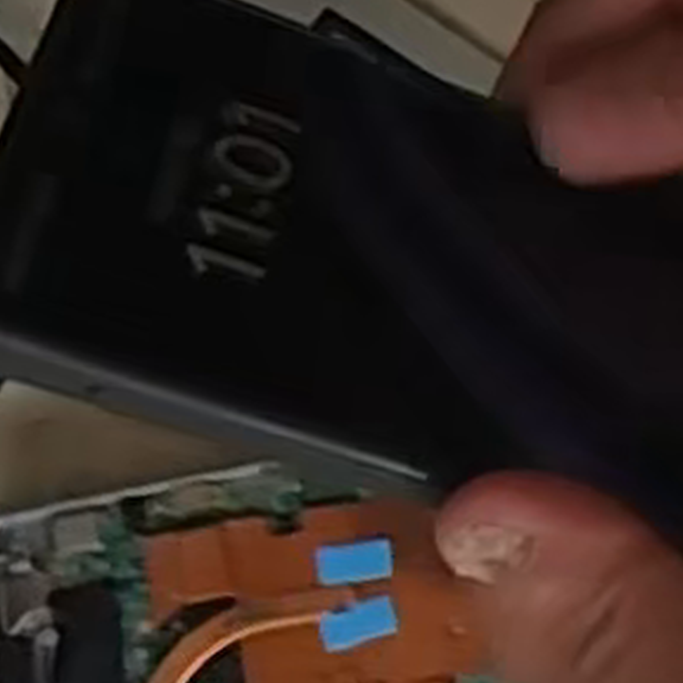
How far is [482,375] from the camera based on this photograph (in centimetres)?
23.9

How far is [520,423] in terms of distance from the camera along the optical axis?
0.24 m

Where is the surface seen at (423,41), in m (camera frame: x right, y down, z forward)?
(0.026, -0.096, 0.494)

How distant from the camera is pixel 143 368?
0.22 m

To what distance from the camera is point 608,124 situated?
0.841 ft

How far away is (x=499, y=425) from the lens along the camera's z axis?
0.766 feet

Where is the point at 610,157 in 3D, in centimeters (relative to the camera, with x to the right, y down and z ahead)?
(4.5, -3.1, 25.8)

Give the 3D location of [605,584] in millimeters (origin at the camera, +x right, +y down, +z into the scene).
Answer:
(36, 33, 213)

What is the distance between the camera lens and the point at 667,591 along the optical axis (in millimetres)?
212

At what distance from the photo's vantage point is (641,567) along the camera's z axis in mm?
213

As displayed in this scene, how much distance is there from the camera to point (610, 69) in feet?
0.84

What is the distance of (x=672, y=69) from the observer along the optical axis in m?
0.25
